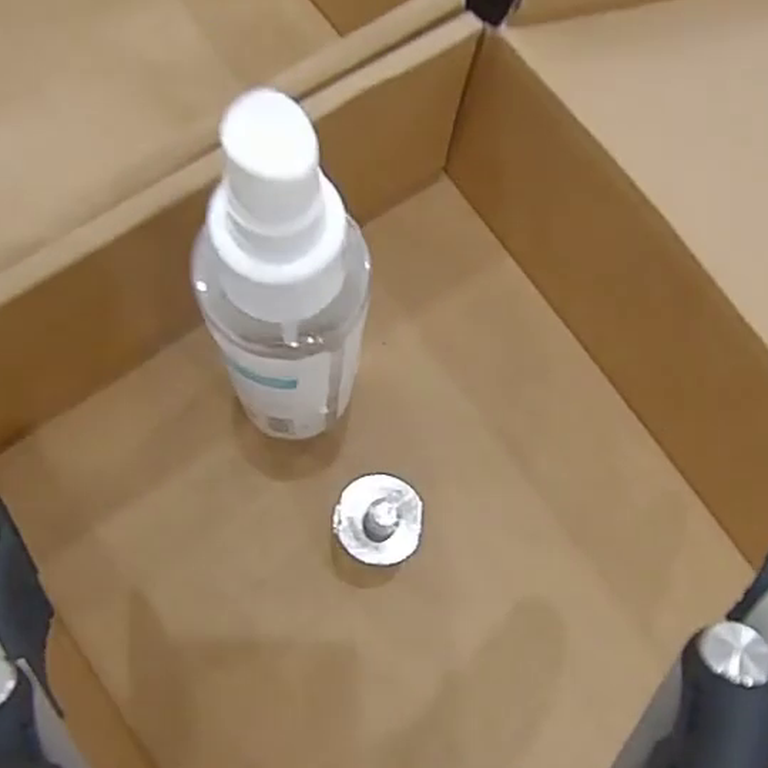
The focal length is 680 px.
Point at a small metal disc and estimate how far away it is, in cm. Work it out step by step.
Pixel: (378, 520)
Edge pixels: (378, 473), (378, 566)
Size in pixels = 566 - 473 = 93 px
True size ≈ 2.6 cm
Depth = focal length · true size / size in pixels = 680 · 2.6 / 93 = 19.0 cm
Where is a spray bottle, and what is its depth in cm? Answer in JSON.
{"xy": [277, 297], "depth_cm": 13.3}
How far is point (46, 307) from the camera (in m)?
0.187
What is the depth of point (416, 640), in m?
0.228
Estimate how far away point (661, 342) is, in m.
0.219
